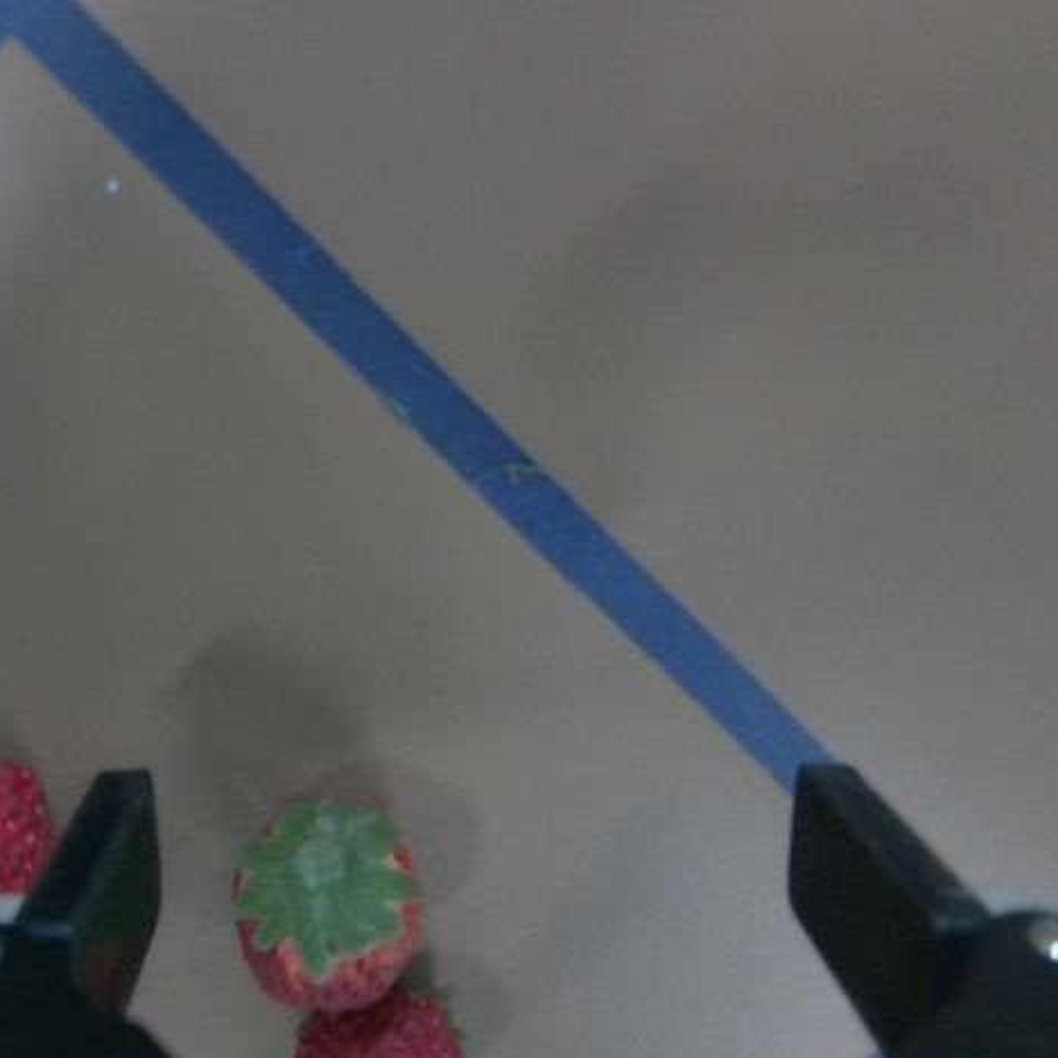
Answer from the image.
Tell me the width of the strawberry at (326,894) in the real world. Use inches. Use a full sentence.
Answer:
Width-wise, the strawberry at (326,894) comes in at 1.1 inches.
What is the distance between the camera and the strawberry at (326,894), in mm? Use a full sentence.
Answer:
Relative to the camera, the strawberry at (326,894) sits at a depth of 164 millimeters.
